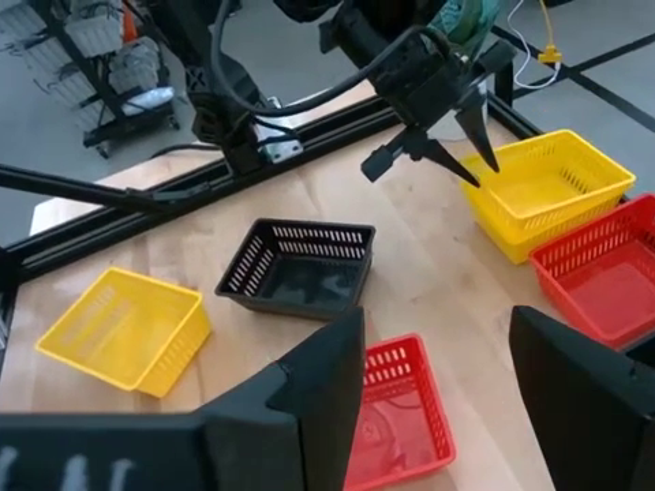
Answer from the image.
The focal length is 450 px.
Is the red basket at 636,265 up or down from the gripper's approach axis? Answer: Move the gripper down.
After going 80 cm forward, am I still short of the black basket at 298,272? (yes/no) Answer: no
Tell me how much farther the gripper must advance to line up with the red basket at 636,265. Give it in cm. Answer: About 32 cm.
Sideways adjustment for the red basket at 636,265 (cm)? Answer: Something like 24 cm right.
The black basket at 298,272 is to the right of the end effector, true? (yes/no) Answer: no
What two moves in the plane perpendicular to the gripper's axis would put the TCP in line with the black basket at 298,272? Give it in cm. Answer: Shift 13 cm left and 16 cm down.
